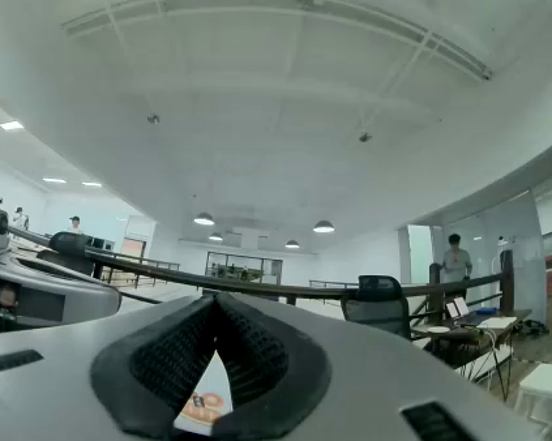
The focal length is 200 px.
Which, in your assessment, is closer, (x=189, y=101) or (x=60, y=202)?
(x=189, y=101)

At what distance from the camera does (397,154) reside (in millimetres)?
3858

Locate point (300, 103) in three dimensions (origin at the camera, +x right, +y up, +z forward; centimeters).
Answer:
(46.8, 180.2, 283.5)

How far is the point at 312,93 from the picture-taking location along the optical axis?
2644 millimetres

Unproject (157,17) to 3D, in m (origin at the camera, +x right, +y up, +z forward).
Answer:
(-1.205, 2.366, 1.271)

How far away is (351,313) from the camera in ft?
3.995

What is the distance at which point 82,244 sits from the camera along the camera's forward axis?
88.0 centimetres

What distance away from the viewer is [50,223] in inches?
135.53

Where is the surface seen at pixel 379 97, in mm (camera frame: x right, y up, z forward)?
(1684, 1790, 2660)

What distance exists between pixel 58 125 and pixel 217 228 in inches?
224.75

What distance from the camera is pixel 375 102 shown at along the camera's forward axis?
274.7 centimetres

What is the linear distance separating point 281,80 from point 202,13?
1.365m

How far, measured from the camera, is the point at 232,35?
171.8cm

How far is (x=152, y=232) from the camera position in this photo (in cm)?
494.0

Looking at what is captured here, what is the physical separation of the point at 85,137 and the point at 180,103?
166.4 cm

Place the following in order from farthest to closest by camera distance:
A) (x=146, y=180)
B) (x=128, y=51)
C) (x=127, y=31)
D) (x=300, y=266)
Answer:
(x=300, y=266) > (x=146, y=180) > (x=128, y=51) > (x=127, y=31)

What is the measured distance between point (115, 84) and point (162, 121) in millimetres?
1099

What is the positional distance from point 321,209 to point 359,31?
5065mm

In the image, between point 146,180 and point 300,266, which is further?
point 300,266

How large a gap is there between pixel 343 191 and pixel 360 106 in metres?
2.792

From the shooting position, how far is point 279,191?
548.8 centimetres

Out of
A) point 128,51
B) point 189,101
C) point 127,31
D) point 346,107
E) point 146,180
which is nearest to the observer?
point 127,31
